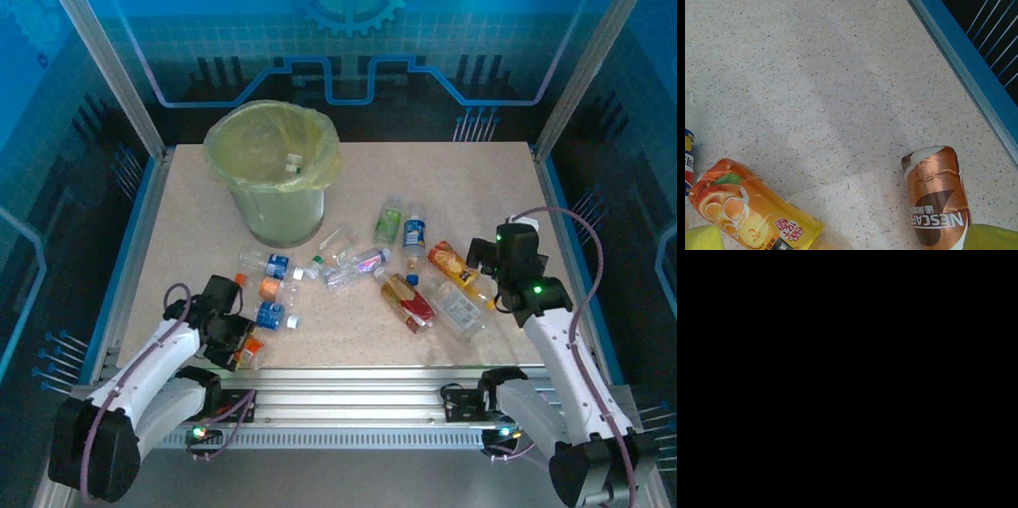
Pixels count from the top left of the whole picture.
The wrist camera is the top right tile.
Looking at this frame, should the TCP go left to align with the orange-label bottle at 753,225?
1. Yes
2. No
1
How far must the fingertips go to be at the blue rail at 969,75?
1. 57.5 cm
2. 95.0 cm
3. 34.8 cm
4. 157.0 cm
3
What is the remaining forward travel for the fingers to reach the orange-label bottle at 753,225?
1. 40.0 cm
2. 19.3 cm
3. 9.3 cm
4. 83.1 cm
3
